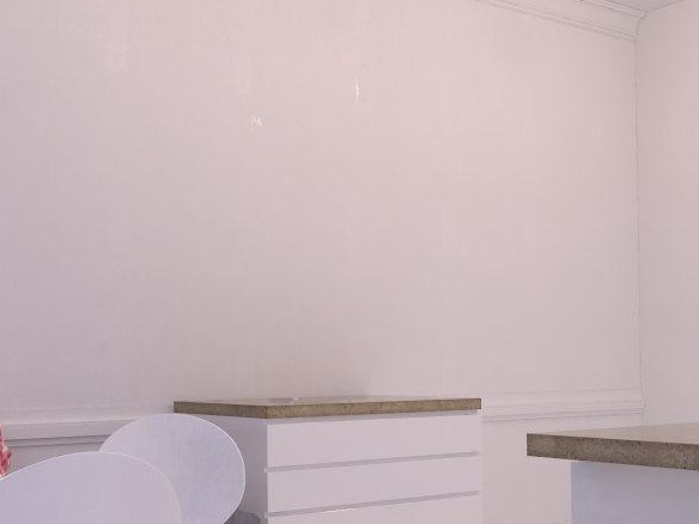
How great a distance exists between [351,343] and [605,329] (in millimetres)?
1769

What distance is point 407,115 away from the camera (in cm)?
508

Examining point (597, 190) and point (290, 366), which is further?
point (597, 190)

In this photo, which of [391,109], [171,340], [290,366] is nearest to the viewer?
[171,340]

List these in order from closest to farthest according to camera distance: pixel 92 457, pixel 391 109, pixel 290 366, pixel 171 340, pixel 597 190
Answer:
pixel 92 457 < pixel 171 340 < pixel 290 366 < pixel 391 109 < pixel 597 190

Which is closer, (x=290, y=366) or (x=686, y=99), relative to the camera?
(x=290, y=366)

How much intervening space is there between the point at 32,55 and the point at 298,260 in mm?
1396

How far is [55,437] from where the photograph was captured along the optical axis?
382cm

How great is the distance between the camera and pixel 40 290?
12.7 ft

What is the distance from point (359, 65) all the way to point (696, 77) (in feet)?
6.70

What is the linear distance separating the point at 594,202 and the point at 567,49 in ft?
2.71

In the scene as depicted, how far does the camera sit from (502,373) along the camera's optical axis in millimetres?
5343

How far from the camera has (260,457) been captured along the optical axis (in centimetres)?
363

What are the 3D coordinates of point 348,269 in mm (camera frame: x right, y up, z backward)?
(-4, -36, -4785)

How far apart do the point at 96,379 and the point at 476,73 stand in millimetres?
2540

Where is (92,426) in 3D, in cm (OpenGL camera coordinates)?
(-97, -62, -392)

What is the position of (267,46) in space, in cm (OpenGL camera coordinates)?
(-35, 92, -460)

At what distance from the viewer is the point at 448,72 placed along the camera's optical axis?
5.27 meters

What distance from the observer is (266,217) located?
4.53m

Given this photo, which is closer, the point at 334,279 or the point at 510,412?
the point at 334,279

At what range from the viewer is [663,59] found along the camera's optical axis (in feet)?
19.9

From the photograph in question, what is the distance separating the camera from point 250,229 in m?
4.47

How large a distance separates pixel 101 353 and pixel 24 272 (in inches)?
16.8
